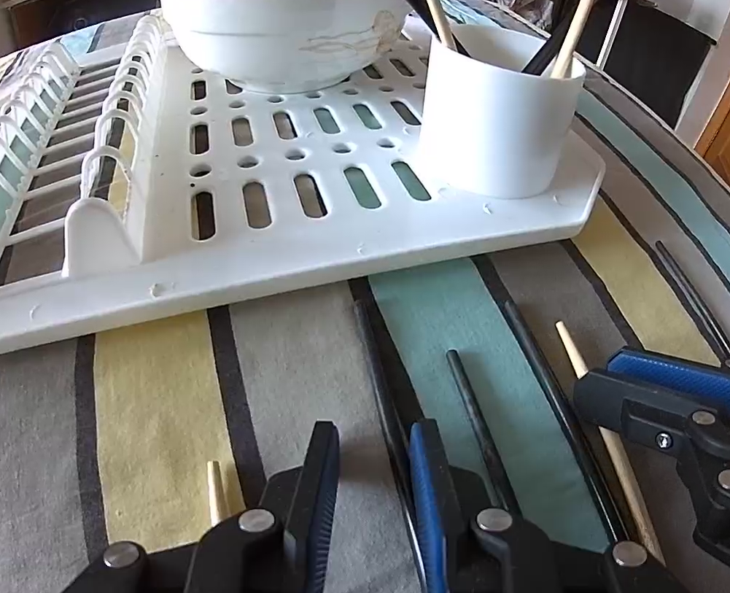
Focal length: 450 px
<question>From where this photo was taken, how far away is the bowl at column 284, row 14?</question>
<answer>Roughly 17.5 centimeters</answer>
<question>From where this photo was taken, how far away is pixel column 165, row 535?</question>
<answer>Roughly 10.3 centimeters</answer>
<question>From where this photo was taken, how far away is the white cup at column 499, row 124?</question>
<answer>Roughly 16.0 centimeters</answer>
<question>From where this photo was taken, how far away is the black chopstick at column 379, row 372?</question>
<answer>Roughly 14.2 centimeters</answer>
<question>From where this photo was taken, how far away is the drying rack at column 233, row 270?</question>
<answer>Roughly 14.8 centimeters</answer>
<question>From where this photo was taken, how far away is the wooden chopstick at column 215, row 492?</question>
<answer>Roughly 11.0 centimeters</answer>
